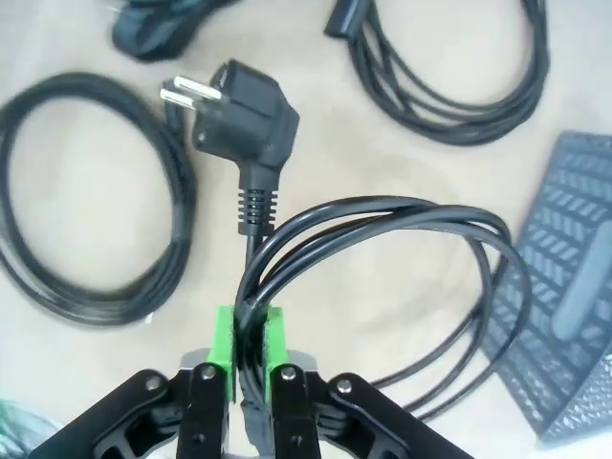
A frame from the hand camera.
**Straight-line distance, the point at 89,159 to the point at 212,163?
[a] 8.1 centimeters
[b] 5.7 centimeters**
[a]

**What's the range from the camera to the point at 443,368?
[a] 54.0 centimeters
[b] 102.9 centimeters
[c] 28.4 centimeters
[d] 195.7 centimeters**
[c]

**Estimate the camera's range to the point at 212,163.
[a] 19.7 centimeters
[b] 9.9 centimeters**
[a]

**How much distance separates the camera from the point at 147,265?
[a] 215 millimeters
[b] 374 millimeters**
[a]

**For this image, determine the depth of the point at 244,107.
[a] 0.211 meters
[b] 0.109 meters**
[b]

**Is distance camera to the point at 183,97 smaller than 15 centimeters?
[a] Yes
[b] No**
[a]

